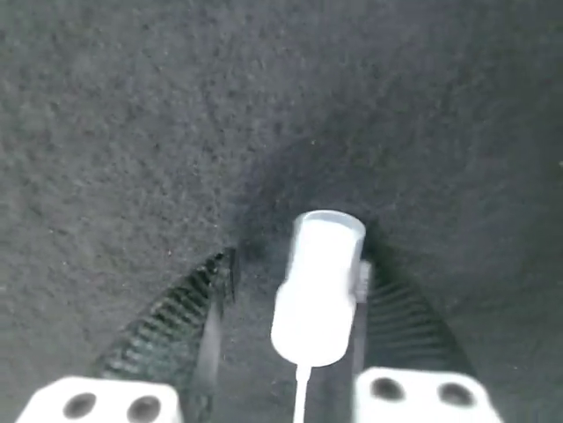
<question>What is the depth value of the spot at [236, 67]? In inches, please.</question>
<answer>The camera is 4 in from the spot at [236, 67].</answer>
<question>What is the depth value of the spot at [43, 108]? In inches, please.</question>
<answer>The camera is 5 in from the spot at [43, 108].</answer>
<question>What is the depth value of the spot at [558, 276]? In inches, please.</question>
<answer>The camera is 5 in from the spot at [558, 276].</answer>
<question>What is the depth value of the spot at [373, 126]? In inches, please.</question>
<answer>The camera is 4 in from the spot at [373, 126].</answer>
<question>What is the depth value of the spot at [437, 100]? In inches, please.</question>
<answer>The camera is 4 in from the spot at [437, 100].</answer>
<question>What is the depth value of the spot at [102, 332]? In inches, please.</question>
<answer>The camera is 7 in from the spot at [102, 332].</answer>
